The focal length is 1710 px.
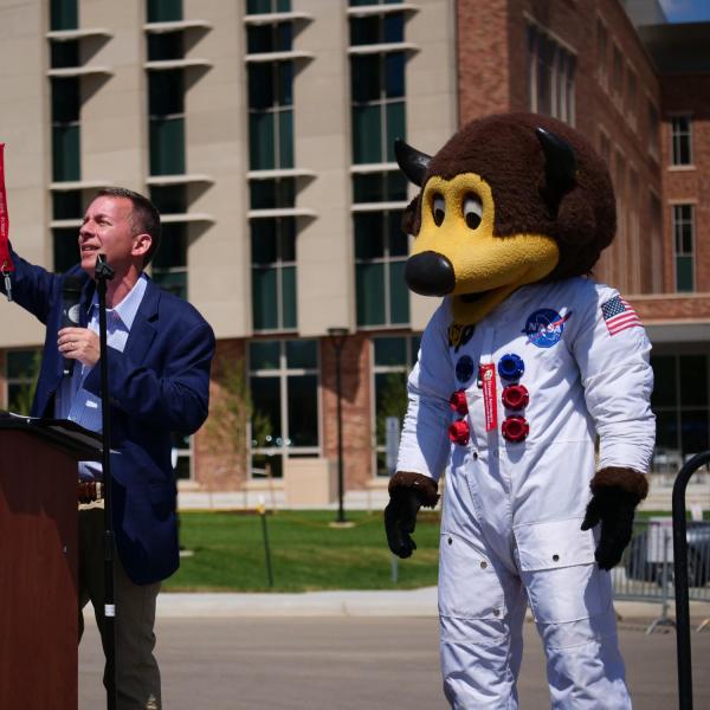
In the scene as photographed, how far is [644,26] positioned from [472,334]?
181 feet

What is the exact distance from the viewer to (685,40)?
2363 inches

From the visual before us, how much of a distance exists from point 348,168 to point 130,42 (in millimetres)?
6564

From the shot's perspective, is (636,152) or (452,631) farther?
(636,152)

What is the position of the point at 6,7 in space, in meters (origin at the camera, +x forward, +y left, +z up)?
(44.31, 9.04, 9.01)

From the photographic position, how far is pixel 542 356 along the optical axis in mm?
5613

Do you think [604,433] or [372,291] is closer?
[604,433]

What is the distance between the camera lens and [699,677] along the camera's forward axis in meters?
10.6

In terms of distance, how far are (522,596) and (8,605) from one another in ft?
5.59

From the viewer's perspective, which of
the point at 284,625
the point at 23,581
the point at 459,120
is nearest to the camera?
the point at 23,581

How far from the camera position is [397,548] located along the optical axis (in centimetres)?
593

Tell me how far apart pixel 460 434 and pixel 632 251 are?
49731 mm

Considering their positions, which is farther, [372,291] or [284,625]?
[372,291]

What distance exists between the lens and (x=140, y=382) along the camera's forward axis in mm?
5547

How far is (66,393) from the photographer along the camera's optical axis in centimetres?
597

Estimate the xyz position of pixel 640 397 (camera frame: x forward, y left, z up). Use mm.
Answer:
(5543, -927, -136)

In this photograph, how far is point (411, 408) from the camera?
5988 mm

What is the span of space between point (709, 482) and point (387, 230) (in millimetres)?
9902

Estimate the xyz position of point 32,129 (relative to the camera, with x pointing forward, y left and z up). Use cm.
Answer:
(4394, 829, 580)

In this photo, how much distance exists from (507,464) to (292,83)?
124 feet

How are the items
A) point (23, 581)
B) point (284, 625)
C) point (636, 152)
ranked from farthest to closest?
1. point (636, 152)
2. point (284, 625)
3. point (23, 581)

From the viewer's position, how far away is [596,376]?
18.1 ft

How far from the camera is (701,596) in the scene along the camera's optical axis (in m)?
14.4
